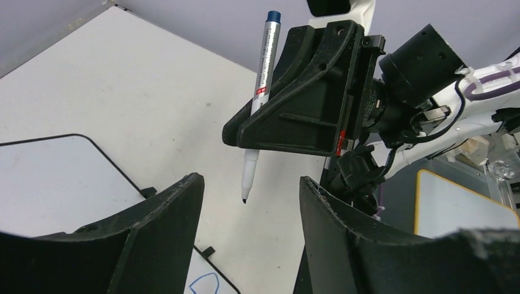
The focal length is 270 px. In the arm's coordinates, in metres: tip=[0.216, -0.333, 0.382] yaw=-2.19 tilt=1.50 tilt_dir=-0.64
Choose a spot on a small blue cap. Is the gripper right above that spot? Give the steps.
Small blue cap: at (273, 15)
Spot straight below the gripper: (192, 280)
Error right in the picture ~ 0.001 m
Error up in the picture ~ 0.098 m
Picture right, in the arm's axes = (cos(yaw), sin(yaw)) = (cos(-2.19), sin(-2.19)) = (-0.580, -0.814)
Picture up, in the arm's axes = (-sin(yaw), cos(yaw)) = (0.814, -0.580)
Move = error right * picture right + error up * picture up = 0.001 * (-0.580, -0.814) + 0.098 * (0.814, -0.580) = (0.079, -0.058) m
Goal = tip + move = (0.216, -0.333) + (0.079, -0.058) = (0.295, -0.391) m
Length of the move = sqrt(0.079**2 + (-0.058)**2) = 0.098 m
Lined up (within 0.02 m)? 0.098 >= 0.02, so no
